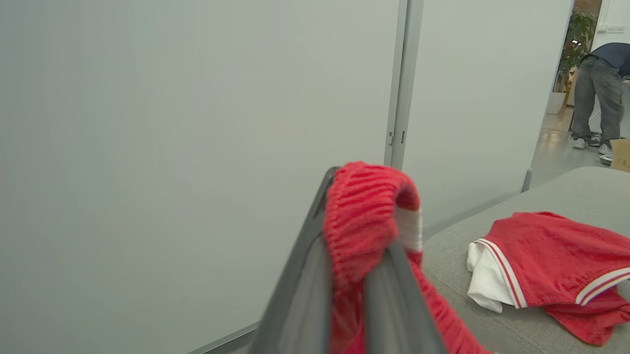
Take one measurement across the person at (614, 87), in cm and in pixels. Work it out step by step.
Real size ≈ 83.0 cm
Edges: (606, 145), (621, 42)
Size in the image = √((621 - 606)² + (145 - 42)²) = 104 px
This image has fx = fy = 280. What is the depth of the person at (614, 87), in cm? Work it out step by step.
Depth = focal length · real size / size in the image = 280 · 83.0 / 104 = 223.5 cm
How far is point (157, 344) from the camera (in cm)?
52.3
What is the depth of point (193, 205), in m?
0.493
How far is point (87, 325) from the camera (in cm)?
43.9
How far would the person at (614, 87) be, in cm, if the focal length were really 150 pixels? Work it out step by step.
Depth = focal length · real size / size in the image = 150 · 83.0 / 104 = 119.7 cm
